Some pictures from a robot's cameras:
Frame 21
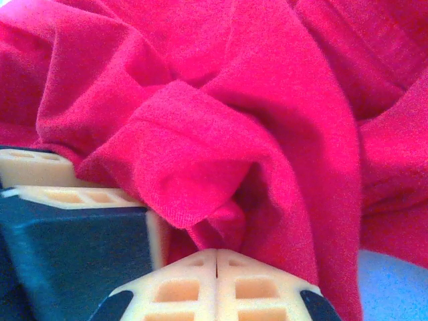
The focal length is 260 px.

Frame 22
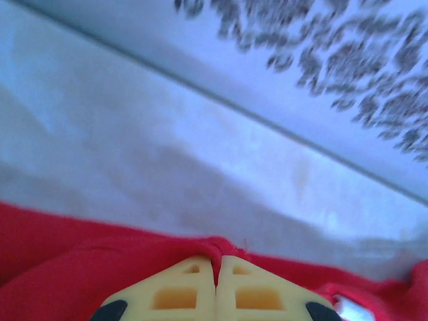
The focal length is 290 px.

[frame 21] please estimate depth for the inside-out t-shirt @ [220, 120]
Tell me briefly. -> I'd estimate 8.2 cm.
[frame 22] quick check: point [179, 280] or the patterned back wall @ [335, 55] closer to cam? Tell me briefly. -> Point [179, 280], I think.
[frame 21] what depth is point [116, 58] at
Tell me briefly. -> Approximately 12.1 cm.
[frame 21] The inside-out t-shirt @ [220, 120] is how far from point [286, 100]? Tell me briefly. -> Approximately 2.3 cm.
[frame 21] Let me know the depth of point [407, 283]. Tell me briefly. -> It's about 9.6 cm away.
